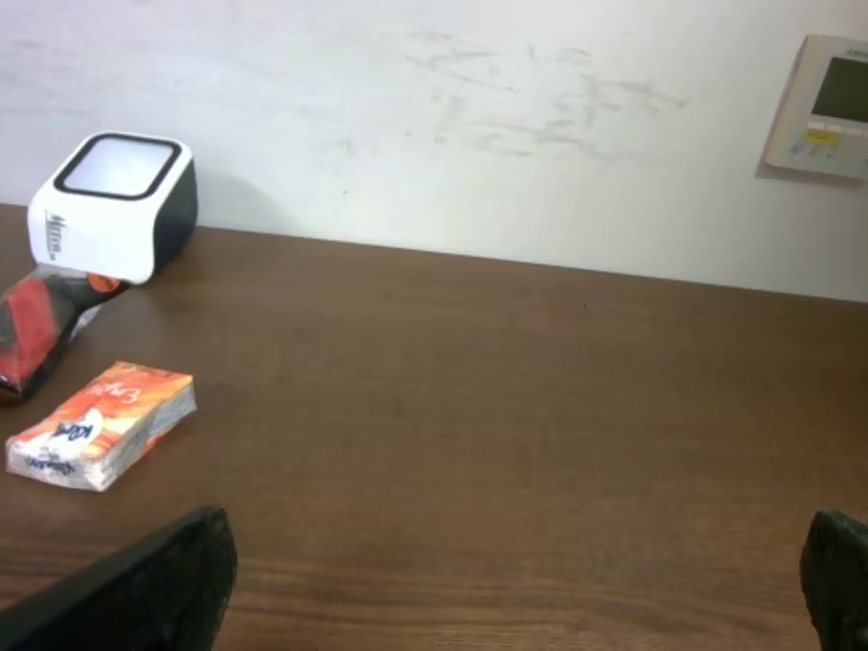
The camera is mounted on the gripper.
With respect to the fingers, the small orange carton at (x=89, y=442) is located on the left.
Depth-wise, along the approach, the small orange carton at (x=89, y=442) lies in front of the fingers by 16 centimetres.
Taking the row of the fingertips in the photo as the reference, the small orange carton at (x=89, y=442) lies above it.
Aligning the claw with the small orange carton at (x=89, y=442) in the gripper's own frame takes 21 centimetres left and 10 centimetres down.
